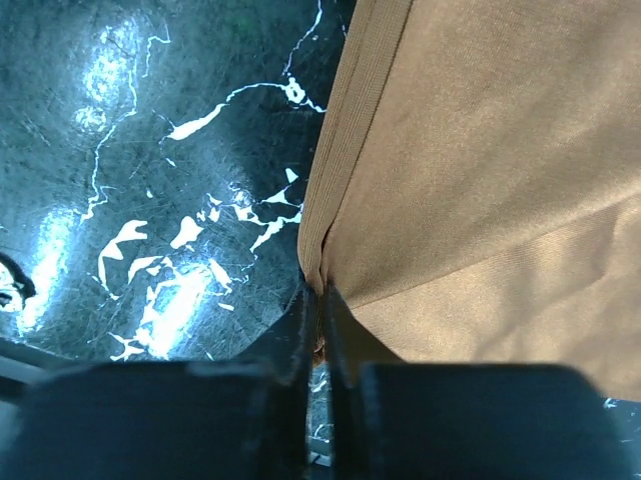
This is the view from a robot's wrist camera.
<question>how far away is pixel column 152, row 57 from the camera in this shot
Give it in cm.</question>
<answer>10.3 cm</answer>
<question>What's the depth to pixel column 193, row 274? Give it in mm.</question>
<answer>144 mm</answer>
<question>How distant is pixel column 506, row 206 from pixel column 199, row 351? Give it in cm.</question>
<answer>13.4 cm</answer>
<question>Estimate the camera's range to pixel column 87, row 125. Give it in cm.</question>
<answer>11.3 cm</answer>
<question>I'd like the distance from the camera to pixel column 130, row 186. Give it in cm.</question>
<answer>12.4 cm</answer>
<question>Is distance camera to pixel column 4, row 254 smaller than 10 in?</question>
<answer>yes</answer>
